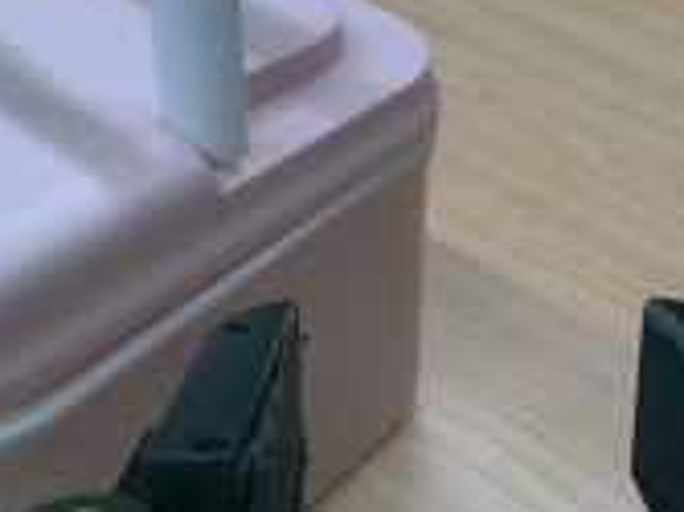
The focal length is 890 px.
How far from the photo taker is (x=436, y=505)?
0.298 m

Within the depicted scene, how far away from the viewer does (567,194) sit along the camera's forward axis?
0.405 meters

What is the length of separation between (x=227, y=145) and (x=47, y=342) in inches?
2.08

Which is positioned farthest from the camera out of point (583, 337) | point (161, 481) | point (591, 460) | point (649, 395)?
point (583, 337)

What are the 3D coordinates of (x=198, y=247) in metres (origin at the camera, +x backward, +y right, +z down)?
(-0.189, -0.030, -0.002)

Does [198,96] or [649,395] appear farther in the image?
[198,96]

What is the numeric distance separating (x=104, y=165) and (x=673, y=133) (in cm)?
32.8

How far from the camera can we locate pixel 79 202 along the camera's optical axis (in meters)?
0.177

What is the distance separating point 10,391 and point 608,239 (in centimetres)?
28.0

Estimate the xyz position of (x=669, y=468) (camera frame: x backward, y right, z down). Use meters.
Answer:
(-0.091, 0.035, 0.022)

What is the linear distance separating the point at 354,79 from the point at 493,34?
30.7cm

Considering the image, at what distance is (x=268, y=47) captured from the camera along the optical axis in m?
0.213

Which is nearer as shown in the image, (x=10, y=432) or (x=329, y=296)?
(x=10, y=432)

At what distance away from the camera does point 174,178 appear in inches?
7.25

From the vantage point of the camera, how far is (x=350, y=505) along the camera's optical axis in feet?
0.983

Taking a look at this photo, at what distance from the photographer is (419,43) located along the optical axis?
0.760 ft

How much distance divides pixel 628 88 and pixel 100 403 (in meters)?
0.361

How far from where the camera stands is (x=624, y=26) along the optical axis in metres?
0.504

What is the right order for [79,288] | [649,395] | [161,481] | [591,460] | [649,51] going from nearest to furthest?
[161,481] < [649,395] < [79,288] < [591,460] < [649,51]

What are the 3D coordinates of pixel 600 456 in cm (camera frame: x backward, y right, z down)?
(-30.7, 9.1, 7.1)

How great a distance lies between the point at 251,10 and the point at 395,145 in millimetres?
48

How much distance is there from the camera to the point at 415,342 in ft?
0.965

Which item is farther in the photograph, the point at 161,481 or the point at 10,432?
the point at 10,432
